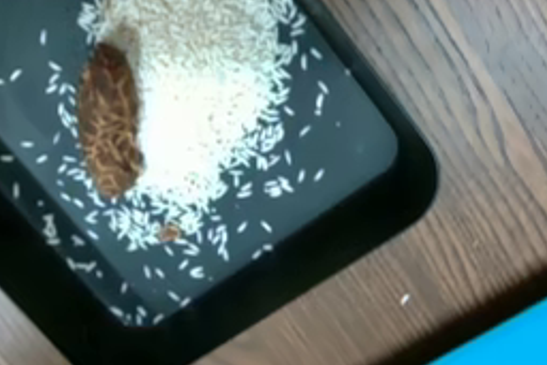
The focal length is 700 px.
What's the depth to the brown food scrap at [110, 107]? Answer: It's roughly 292 mm from the lens.
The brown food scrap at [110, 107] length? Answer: It comes to about 67 mm.
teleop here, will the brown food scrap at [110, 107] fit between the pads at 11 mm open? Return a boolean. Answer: false
